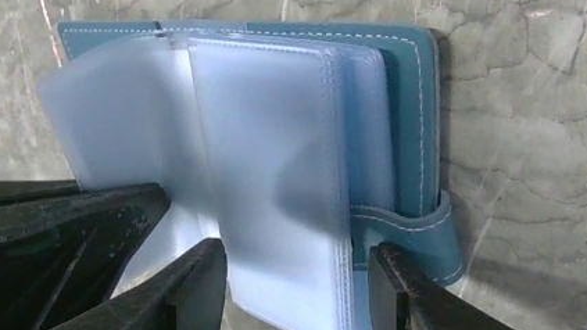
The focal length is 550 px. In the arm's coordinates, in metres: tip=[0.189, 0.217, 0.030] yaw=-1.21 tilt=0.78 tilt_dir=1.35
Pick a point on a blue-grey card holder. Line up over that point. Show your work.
Blue-grey card holder: pixel (412, 90)
Spot straight below the gripper: (325, 234)
Gap right in the image ≈ 0.020 m
Gap up in the image ≈ 0.044 m
Image right, in the arm's axes = (cos(yaw), sin(yaw)) = (cos(-1.21), sin(-1.21)) = (0.353, -0.936)
Image up, in the arm's axes = (-sin(yaw), cos(yaw)) = (0.936, 0.353)
Move = gap right × image right + gap up × image up = 0.020 × (0.353, -0.936) + 0.044 × (0.936, 0.353) = (0.048, -0.003) m
Target = tip + move = (0.189, 0.217) + (0.048, -0.003) = (0.237, 0.214) m
Length of the move = √(0.048² + (-0.003)²) = 0.048 m
Lined up before the move (within 0.02 m)? 0.048 ≥ 0.02, so no
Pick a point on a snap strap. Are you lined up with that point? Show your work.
Snap strap: pixel (426, 233)
Spot straight below the gripper: (325, 234)
Gap right in the image ≈ 0.029 m
Gap up in the image ≈ 0.009 m
Image right, in the arm's axes = (cos(yaw), sin(yaw)) = (cos(-1.21), sin(-1.21)) = (0.353, -0.936)
Image up, in the arm's axes = (-sin(yaw), cos(yaw)) = (0.936, 0.353)
Move = gap right × image right + gap up × image up = 0.029 × (0.353, -0.936) + 0.009 × (0.936, 0.353) = (0.019, -0.024) m
Target = tip + move = (0.189, 0.217) + (0.019, -0.024) = (0.208, 0.193) m
Length of the move = √(0.019² + (-0.024)²) = 0.031 m
Lined up (within 0.02 m)? 0.031 ≥ 0.02, so no
